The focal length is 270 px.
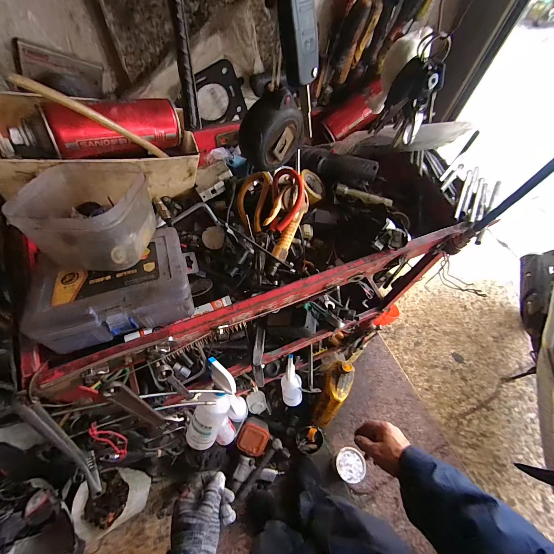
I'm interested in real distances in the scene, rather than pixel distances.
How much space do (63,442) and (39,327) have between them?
20.1cm

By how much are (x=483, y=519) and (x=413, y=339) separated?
52.13 inches

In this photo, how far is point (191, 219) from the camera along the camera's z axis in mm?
438

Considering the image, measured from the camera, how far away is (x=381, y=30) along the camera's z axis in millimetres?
471

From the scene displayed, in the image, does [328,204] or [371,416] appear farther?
[371,416]

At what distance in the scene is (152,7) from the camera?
1.143 ft

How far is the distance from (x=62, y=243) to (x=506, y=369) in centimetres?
206.1

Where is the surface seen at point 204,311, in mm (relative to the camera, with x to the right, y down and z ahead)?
(-99, 47, 372)

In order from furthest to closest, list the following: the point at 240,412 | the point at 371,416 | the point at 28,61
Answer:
the point at 371,416
the point at 240,412
the point at 28,61

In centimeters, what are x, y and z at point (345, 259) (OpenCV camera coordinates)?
(11.2, -2.8, 44.9)

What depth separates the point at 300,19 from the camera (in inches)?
7.76

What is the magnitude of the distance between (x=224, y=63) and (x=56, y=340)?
44.5 cm

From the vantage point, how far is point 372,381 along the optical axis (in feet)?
4.658

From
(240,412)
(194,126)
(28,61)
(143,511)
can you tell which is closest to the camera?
(194,126)

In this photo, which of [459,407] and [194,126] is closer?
[194,126]

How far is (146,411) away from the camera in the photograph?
40.2 centimetres

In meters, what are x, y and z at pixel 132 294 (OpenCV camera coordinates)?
(-0.154, 0.019, 0.292)

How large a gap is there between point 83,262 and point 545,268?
2044 mm

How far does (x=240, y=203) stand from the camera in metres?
0.449

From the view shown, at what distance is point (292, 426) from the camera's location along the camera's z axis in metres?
1.230

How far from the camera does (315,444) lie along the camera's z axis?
1194mm

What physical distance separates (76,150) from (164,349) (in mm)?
251

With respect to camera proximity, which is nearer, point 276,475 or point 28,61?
point 28,61
